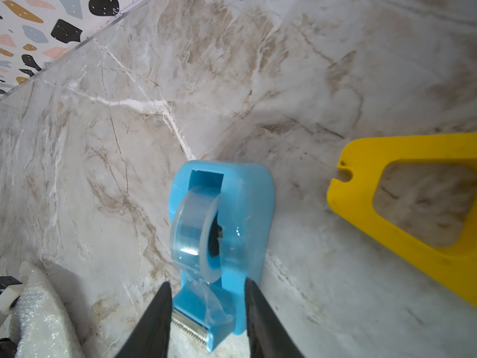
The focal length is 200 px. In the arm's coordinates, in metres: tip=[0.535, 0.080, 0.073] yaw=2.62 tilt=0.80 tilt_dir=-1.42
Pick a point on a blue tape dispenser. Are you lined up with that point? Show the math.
Blue tape dispenser: at (221, 198)
Going straight down, the gripper lands at: (229, 279)
Offset right in the picture ≈ 0.003 m
Offset up in the picture ≈ 0.042 m
Picture right, in the arm's axes = (cos(yaw), sin(yaw)) = (cos(2.62), sin(2.62)) = (-0.867, 0.498)
Picture up, in the arm's axes = (-sin(yaw), cos(yaw)) = (-0.498, -0.867)
Move = offset right * picture right + offset up * picture up = 0.003 * (-0.867, 0.498) + 0.042 * (-0.498, -0.867) = (-0.024, -0.035) m
New position = tip + move = (0.535, 0.080) + (-0.024, -0.035) = (0.511, 0.045) m
Distance to move = sqrt((-0.024)^2 + (-0.035)^2) = 0.042 m
Lined up (within 0.02 m)? 0.042 >= 0.02, so no
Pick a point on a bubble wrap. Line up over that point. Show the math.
Bubble wrap: at (48, 338)
Going straight down, the gripper lands at: (229, 279)
Offset right in the picture ≈ -0.225 m
Offset up in the picture ≈ -0.100 m
Picture right, in the arm's axes = (cos(yaw), sin(yaw)) = (cos(2.62), sin(2.62)) = (-0.867, 0.498)
Picture up, in the arm's axes = (-sin(yaw), cos(yaw)) = (-0.498, -0.867)
Move = offset right * picture right + offset up * picture up = -0.225 * (-0.867, 0.498) + (-0.100) * (-0.498, -0.867) = (0.245, -0.025) m
New position = tip + move = (0.535, 0.080) + (0.245, -0.025) = (0.780, 0.055) m
Distance to move = sqrt(0.245^2 + (-0.025)^2) = 0.246 m
Lined up already (within 0.02 m)? 0.246 >= 0.02, so no
